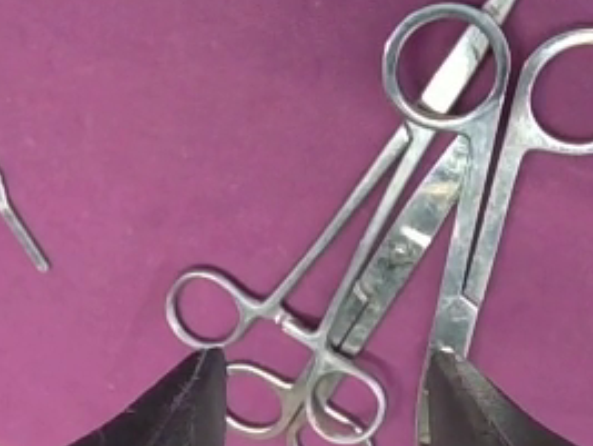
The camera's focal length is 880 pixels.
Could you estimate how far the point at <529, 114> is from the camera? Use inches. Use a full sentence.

The point at <529, 114> lies at roughly 7.4 inches from the camera.

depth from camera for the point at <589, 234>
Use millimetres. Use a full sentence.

The depth of the point at <589, 234> is 199 millimetres.

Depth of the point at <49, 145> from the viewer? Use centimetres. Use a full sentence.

The camera sees the point at <49, 145> at a depth of 23.9 centimetres.

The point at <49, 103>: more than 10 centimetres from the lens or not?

yes

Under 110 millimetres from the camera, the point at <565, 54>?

no

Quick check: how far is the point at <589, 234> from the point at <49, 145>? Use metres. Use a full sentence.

The distance separating the point at <589, 234> and the point at <49, 145> is roughly 0.142 metres.

